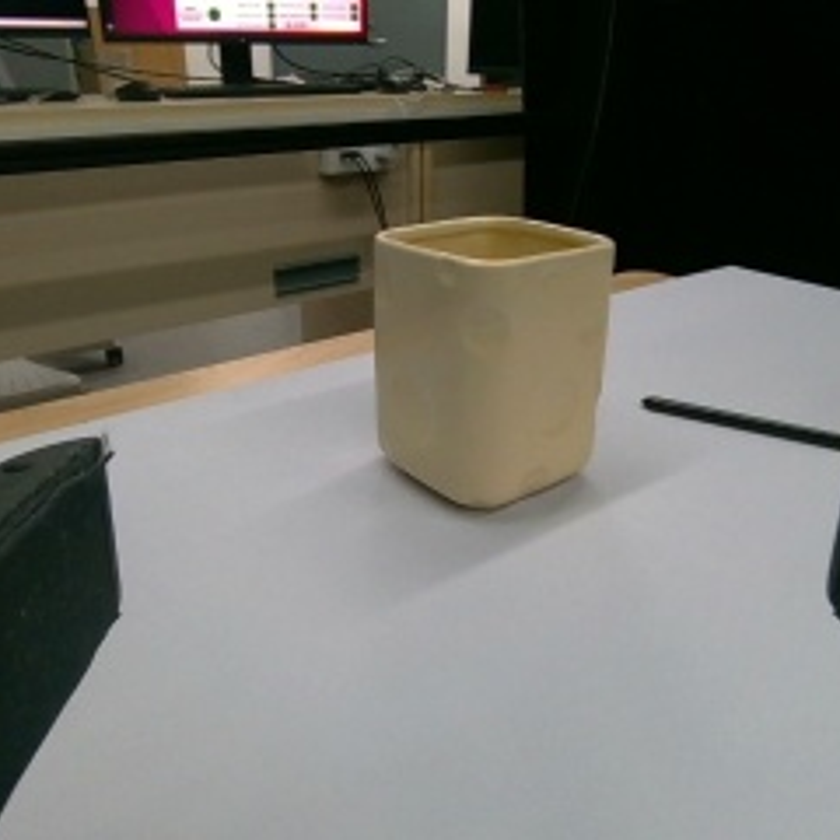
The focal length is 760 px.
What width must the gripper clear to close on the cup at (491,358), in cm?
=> 9.7 cm
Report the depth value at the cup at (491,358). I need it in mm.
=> 291 mm
